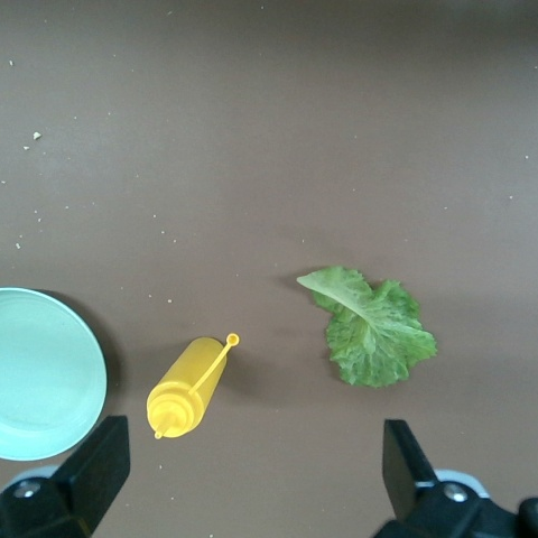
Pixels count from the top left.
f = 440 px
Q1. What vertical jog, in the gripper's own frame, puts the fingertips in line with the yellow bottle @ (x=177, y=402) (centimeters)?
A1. 6.6 centimeters down

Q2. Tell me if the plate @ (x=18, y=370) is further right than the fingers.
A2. no

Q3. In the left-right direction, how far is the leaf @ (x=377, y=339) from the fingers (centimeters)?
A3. 11.0 centimeters right

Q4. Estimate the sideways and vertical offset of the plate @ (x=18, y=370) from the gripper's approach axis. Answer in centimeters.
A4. 29.6 centimeters left / 9.2 centimeters down

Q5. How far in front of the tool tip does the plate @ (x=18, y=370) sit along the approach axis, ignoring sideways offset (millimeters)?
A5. 324 millimeters

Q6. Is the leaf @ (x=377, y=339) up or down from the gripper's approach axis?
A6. down

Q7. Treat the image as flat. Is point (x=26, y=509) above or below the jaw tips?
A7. below

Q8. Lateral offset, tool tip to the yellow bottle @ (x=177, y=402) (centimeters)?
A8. 7.6 centimeters left

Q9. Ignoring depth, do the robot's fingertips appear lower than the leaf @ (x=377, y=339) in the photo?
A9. yes

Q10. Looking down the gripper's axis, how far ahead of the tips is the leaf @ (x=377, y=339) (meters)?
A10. 0.304 meters

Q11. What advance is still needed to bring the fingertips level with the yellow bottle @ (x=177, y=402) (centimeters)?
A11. 17.6 centimeters

